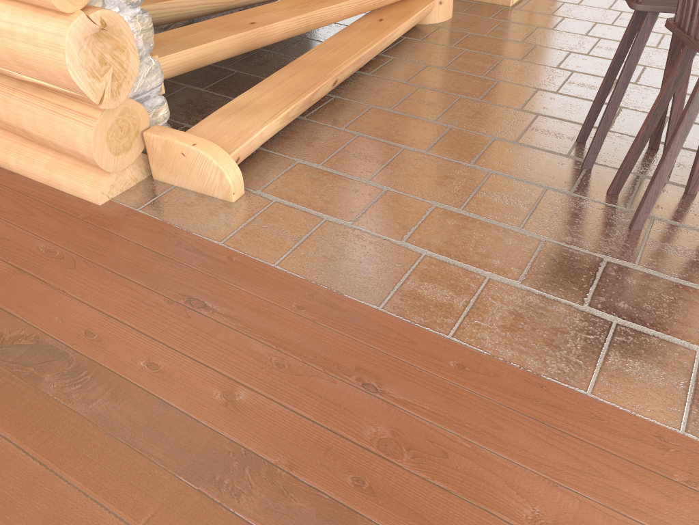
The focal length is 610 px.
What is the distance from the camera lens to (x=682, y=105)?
118 inches

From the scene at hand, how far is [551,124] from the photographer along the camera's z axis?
3.67m

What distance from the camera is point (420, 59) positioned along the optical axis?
14.7 feet

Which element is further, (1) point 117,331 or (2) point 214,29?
(2) point 214,29

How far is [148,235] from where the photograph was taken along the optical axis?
2.78m

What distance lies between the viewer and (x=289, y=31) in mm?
3893

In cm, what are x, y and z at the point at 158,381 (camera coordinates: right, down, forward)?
(-67, 42, 211)

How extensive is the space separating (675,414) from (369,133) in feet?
7.30

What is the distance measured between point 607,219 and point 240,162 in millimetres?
1843

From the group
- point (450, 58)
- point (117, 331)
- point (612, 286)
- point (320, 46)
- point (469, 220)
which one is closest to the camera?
point (117, 331)

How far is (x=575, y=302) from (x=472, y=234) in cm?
57

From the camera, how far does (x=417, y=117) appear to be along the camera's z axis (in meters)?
3.73

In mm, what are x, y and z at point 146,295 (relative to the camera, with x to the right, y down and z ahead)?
(-825, 134, 2458)

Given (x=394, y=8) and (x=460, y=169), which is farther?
(x=394, y=8)

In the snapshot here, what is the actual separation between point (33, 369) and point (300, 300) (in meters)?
1.00

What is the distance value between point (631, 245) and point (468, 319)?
941 millimetres

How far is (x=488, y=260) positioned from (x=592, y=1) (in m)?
4.23

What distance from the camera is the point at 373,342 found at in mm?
2262

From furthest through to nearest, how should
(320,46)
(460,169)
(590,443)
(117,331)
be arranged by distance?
(320,46) → (460,169) → (117,331) → (590,443)

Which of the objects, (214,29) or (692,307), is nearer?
(692,307)

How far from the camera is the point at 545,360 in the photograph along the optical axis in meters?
2.20

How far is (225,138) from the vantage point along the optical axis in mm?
3096

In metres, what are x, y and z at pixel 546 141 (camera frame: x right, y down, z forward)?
(1.14, -0.70, 3.50)
